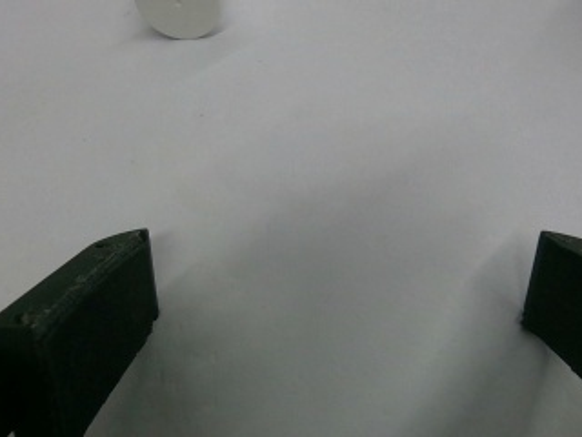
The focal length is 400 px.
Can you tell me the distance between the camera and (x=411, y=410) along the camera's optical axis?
0.293ft

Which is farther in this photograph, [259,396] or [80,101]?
[80,101]

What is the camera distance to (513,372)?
0.092m

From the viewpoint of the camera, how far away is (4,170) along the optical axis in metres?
0.124

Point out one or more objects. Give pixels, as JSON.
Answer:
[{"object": "short white cylinder", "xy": [180, 17]}]

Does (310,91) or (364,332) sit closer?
(364,332)

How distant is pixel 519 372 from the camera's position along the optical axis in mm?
92

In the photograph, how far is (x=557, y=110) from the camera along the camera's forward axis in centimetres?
12.7

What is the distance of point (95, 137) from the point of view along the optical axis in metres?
0.129

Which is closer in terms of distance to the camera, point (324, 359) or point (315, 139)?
point (324, 359)

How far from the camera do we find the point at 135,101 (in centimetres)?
13.5

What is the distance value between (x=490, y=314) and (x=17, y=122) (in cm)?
15.6

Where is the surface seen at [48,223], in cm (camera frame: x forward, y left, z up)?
(11.5, 7.0, -0.1)

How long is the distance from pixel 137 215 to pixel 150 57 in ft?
0.216

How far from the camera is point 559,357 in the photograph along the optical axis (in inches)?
3.32

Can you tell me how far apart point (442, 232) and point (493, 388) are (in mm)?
41

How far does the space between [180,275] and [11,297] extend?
44mm

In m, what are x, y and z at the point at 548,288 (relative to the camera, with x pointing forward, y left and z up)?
(0.080, -0.054, -0.015)
